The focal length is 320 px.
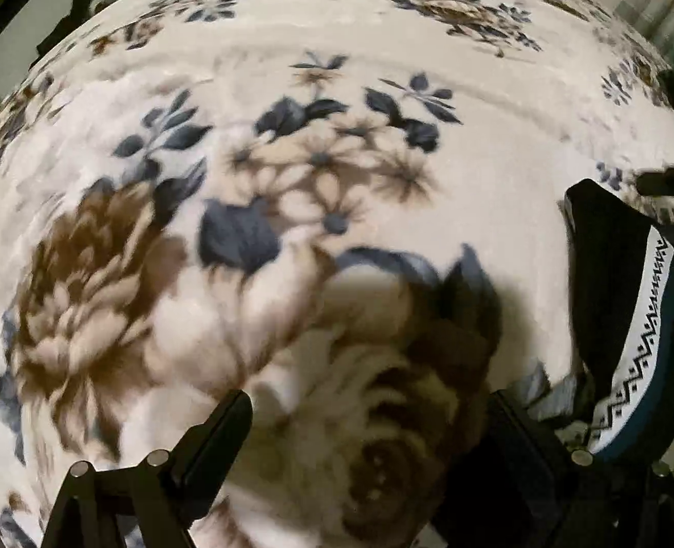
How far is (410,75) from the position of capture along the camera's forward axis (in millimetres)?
203

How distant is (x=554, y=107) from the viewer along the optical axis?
0.690ft

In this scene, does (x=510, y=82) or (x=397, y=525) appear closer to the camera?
(x=397, y=525)

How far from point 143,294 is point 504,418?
0.166m

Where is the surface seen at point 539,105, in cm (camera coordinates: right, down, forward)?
(17.4, -15.7, 20.8)

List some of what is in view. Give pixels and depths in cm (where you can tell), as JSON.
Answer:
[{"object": "floral blanket", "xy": [314, 108], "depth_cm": 18.4}, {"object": "dark garment", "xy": [638, 344]}]

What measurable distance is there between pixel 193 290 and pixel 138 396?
58 mm

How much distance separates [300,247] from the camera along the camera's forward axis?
0.150m

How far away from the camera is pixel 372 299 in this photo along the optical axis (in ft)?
0.469

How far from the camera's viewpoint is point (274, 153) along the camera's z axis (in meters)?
0.170

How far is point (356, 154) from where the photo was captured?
6.75 inches

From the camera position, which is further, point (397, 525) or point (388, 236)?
point (388, 236)

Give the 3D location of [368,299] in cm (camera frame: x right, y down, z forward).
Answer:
(1.4, 1.2, 14.3)

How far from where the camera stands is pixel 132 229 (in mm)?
148

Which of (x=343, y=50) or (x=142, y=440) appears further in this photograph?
(x=343, y=50)

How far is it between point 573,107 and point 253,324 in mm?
339

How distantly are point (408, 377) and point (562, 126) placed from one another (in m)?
0.253

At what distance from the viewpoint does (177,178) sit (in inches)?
6.39
